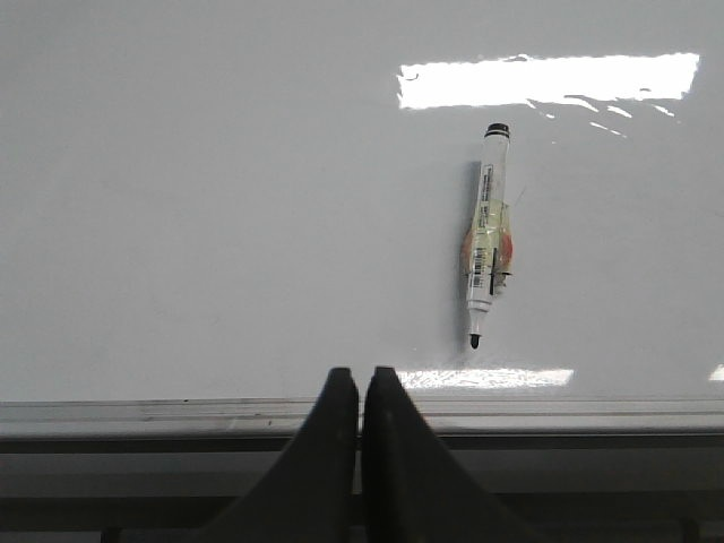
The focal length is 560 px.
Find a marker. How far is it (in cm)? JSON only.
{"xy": [489, 220], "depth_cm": 32.7}
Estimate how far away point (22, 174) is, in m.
0.357
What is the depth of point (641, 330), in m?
0.337
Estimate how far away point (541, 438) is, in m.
0.326
